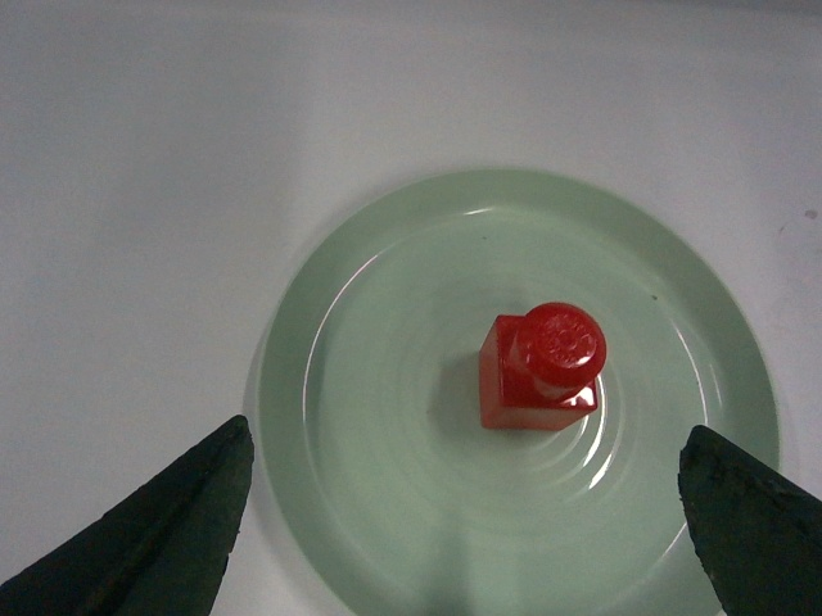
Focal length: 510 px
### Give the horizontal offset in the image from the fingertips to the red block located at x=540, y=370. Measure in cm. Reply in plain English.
To line the gripper up with the red block located at x=540, y=370, it needs to move 2.4 cm right.

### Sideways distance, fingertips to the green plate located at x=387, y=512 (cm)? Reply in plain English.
Compared with the fingertips, the green plate located at x=387, y=512 sits off to the side by 2.1 cm left.

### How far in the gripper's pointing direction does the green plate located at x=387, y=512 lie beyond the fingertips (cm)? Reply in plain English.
Counting only the direction the gripper points, the green plate located at x=387, y=512 is ahead of the jaw tips by 4.2 cm.

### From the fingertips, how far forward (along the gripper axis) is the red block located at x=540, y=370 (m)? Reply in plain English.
Looking down the gripper's axis, the fingertips are behind the red block located at x=540, y=370 by 0.043 m.

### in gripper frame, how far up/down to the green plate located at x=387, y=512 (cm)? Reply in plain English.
For the arm to point straight at the green plate located at x=387, y=512, its up/down shift in the tool frame is 7.7 cm down.

